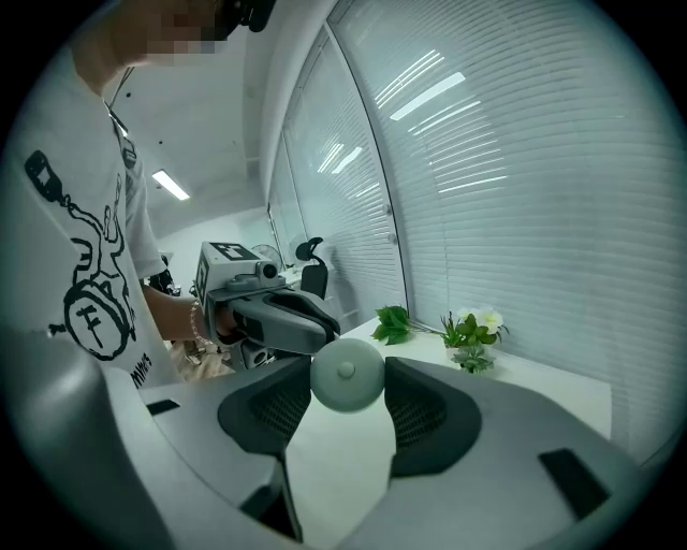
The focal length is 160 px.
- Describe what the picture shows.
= A gripper holds a round pale object above a white table with green leaves and white flowers, while a person in a white T-shirt holds another gripper beside windows with blinds.
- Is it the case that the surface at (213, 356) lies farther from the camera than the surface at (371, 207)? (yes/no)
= yes
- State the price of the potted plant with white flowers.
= Can't tell from a photo.
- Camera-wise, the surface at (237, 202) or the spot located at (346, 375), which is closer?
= spot located at (346, 375)
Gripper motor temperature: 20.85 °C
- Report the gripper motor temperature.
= 20.85 °C
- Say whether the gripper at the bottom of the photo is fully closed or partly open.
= Partly open, around a round object.
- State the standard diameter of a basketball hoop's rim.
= A standard basketball rim is 18 inches (about 46 cm) in diameter.
